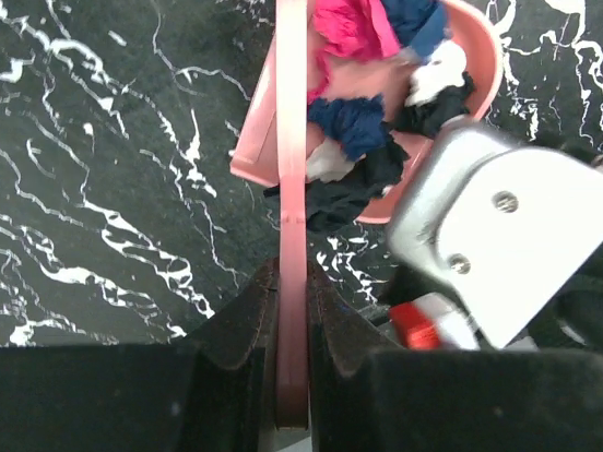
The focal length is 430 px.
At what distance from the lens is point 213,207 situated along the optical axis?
0.310 m

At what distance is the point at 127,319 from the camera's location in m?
0.358

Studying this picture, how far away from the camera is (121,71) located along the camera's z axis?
246mm

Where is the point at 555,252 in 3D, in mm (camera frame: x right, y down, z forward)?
(60, 6, 101)

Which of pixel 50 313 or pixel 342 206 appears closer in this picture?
pixel 342 206

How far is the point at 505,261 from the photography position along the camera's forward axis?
0.106 m

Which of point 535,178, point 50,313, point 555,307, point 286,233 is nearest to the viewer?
point 535,178

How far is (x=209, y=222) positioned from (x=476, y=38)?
0.209 m

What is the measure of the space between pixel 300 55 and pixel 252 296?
71mm

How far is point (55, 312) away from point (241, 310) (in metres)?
0.310

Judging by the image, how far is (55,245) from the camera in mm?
305

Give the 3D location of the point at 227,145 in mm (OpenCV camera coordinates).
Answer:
(-49, -53, 284)

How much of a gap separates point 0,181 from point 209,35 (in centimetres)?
16.5

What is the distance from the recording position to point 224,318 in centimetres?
9.2

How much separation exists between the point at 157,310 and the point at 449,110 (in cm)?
27.2

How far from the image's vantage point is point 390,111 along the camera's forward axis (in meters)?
0.267

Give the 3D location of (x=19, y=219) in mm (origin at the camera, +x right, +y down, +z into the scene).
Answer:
(-193, -4, 289)

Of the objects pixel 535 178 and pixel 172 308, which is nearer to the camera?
pixel 535 178

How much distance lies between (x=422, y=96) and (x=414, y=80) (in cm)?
1.1

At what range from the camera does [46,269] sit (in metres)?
0.315

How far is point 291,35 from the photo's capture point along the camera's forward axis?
0.406ft

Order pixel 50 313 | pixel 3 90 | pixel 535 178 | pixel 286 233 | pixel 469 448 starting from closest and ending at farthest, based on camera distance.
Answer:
pixel 469 448, pixel 535 178, pixel 286 233, pixel 3 90, pixel 50 313

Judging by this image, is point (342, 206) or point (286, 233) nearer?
point (286, 233)
